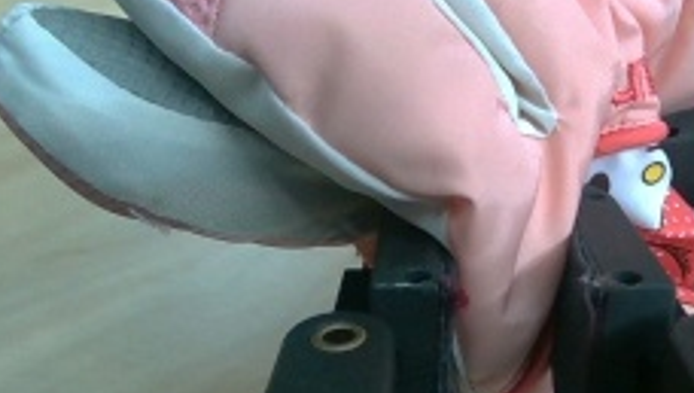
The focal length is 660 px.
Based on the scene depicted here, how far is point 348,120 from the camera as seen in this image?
7.7 cm

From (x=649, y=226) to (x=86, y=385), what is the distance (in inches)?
8.17

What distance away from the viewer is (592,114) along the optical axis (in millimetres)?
81

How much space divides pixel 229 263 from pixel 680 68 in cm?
21.1

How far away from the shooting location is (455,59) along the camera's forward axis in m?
0.077

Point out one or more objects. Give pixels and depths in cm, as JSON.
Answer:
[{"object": "glove", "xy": [397, 44], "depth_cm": 7.5}]

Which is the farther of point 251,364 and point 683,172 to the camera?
point 251,364

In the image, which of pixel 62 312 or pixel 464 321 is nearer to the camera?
pixel 464 321

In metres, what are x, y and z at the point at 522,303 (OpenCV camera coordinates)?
(0.024, 0.014, 0.087)

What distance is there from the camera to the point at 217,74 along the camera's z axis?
0.261 ft

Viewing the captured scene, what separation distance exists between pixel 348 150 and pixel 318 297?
8.17 inches

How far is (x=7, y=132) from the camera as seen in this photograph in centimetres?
28.6

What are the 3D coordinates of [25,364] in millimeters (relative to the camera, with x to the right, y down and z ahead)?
(-109, 58, 239)

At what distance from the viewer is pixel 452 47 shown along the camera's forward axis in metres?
0.077

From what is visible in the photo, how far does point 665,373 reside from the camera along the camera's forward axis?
0.217 ft

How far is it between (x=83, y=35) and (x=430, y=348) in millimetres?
55

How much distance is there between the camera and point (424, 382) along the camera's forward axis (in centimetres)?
8.1
